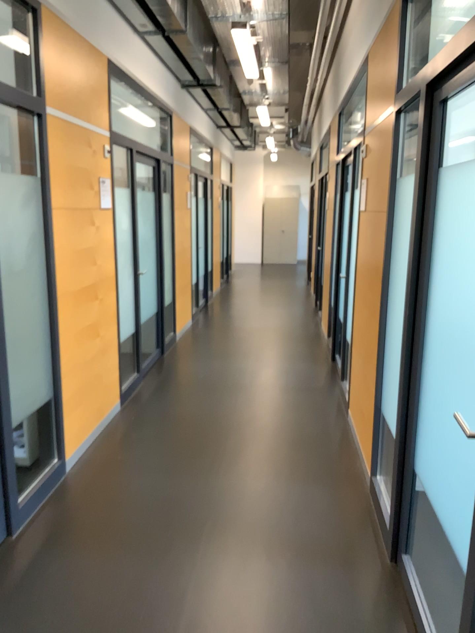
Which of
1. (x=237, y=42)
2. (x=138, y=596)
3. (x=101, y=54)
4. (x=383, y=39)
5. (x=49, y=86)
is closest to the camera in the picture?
(x=138, y=596)

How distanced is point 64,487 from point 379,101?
305cm

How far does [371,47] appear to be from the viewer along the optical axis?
346cm

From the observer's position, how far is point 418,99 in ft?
7.62

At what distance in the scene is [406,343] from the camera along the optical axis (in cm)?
231

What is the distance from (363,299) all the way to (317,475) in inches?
47.4

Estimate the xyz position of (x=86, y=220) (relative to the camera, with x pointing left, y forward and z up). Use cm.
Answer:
(97, 343, 62)

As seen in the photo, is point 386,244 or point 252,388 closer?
point 386,244

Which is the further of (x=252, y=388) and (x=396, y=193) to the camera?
(x=252, y=388)

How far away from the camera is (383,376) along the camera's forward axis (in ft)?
9.11

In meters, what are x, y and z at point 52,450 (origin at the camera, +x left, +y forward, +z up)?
(1.06, 3.04, -0.77)

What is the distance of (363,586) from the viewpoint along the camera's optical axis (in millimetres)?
2279

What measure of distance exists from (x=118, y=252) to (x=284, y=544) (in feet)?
8.73

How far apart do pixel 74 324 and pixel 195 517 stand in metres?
1.39

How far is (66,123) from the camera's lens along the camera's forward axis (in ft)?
10.1

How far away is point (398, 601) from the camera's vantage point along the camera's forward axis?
2198 mm

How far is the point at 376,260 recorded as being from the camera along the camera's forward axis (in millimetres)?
3351

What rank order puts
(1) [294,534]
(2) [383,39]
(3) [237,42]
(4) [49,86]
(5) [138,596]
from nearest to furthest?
(5) [138,596] < (1) [294,534] < (4) [49,86] < (2) [383,39] < (3) [237,42]

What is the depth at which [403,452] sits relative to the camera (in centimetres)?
230

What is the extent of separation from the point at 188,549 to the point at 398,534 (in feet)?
3.16

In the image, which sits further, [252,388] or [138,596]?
[252,388]

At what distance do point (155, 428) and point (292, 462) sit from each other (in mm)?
1064

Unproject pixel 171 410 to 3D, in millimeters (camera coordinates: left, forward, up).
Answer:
(521, 4173, -740)
